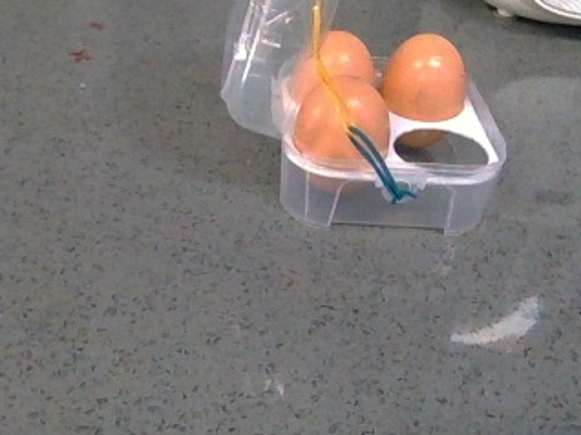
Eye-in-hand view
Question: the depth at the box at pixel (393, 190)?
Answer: about 12.2 in

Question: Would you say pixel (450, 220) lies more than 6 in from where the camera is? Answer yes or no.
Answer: yes

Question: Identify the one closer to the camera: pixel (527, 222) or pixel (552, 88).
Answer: pixel (527, 222)

